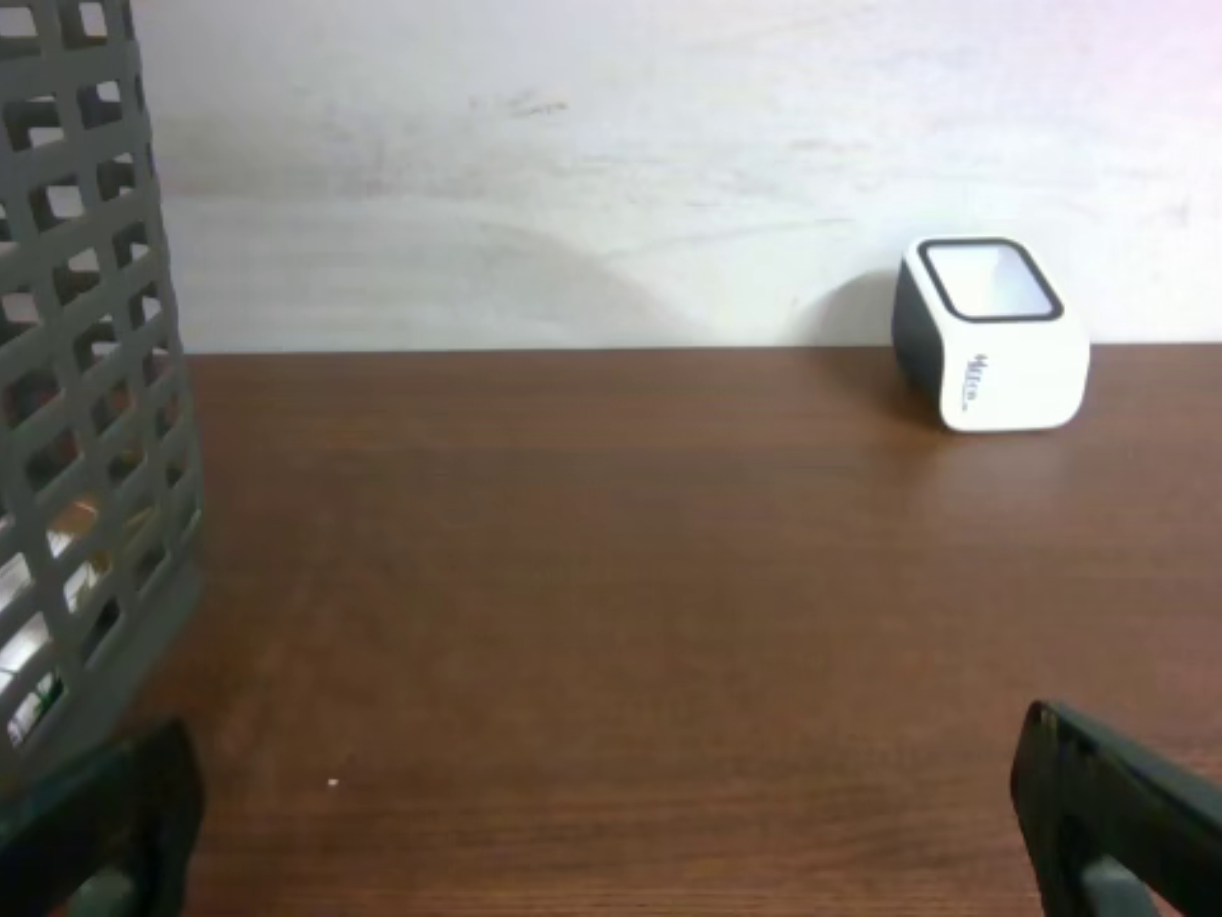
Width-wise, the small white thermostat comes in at 12.1 centimetres.
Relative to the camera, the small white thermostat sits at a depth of 48.4 centimetres.
